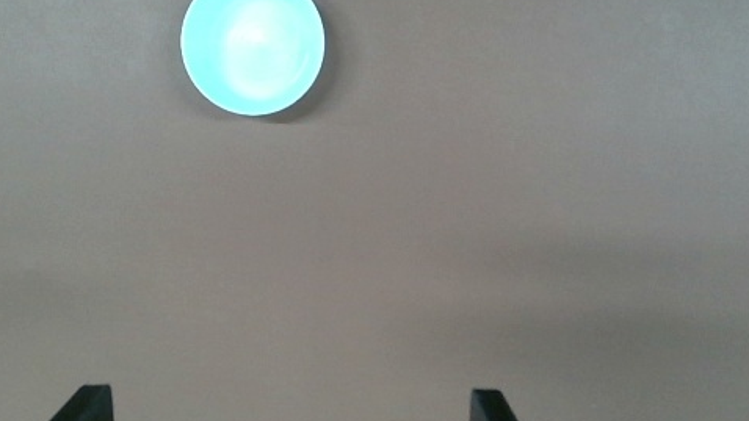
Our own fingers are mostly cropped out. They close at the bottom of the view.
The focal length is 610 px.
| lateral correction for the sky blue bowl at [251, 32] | left |
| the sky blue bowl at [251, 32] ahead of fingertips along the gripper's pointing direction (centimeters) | 40 |
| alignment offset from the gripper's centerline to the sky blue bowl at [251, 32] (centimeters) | 6 left, 15 up |
